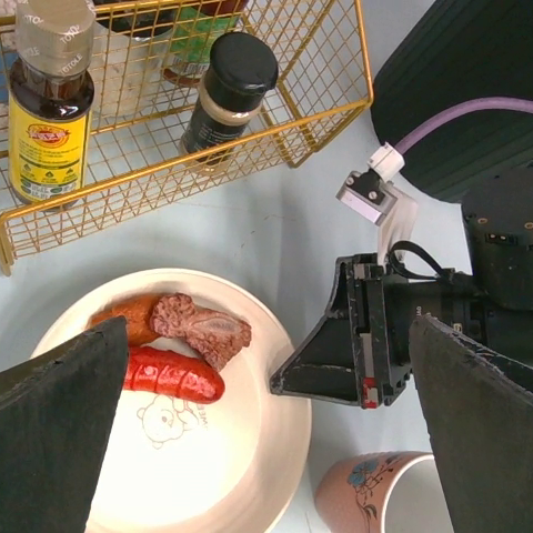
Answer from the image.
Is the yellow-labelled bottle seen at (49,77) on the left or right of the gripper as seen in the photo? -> left
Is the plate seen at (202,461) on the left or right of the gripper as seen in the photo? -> left
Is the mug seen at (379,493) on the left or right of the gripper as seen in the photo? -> right
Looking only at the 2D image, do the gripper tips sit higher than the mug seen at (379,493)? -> yes
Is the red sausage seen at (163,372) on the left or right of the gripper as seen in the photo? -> left
